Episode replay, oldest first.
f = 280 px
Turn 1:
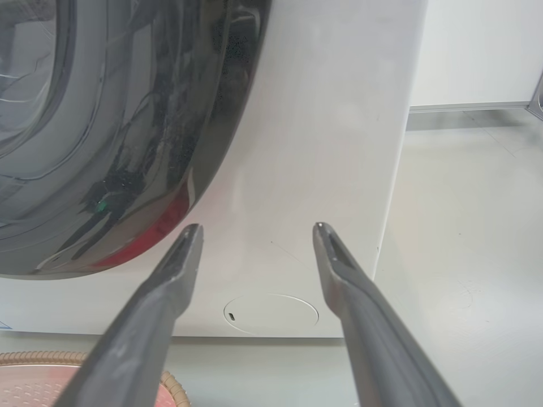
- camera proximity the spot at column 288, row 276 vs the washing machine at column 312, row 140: washing machine at column 312, row 140
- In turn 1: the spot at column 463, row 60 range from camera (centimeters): 67.0
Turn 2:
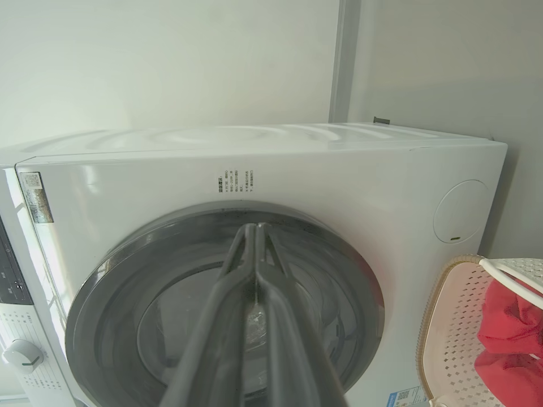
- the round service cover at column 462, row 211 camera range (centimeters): 45.8
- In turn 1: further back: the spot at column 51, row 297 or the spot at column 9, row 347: spot at column 9, row 347
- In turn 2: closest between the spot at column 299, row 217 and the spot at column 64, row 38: spot at column 299, row 217
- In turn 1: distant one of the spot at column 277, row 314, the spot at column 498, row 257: spot at column 498, row 257
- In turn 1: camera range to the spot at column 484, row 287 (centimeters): 40.4
